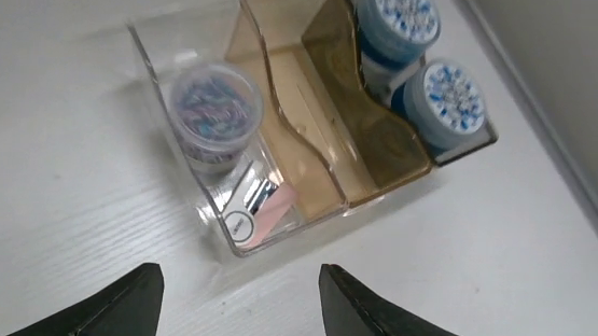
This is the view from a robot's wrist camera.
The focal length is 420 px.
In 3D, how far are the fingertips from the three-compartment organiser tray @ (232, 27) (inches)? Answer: From the fingertips, the distance to the three-compartment organiser tray @ (232, 27) comes to 8.9 in.
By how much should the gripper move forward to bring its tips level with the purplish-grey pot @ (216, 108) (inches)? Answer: Measured along the approach axis, the fingertips are short of the purplish-grey pot @ (216, 108) by 5.7 in.
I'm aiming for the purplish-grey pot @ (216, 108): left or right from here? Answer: Measured against the claw, the purplish-grey pot @ (216, 108) lies left.
